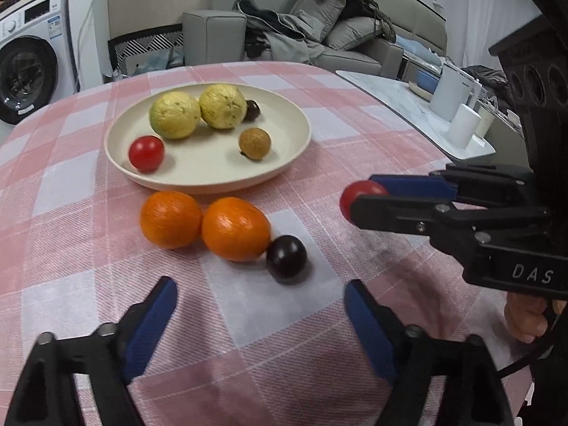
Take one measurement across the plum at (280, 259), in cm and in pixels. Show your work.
True span ≈ 2.4 cm
Opposite edges: (265, 259), (308, 259)
Apparent span = 308 − 265 = 43 px
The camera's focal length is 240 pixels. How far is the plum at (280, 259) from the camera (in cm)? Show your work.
Depth = focal length × true span ÷ apparent span = 240 × 2.4 ÷ 43 = 13.4 cm
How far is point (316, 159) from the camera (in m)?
0.225
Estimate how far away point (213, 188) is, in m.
0.155
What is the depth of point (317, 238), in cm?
16.4
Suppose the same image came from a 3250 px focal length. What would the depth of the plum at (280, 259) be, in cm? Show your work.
Depth = focal length × true span ÷ apparent span = 3250 × 2.4 ÷ 43 = 181.4 cm
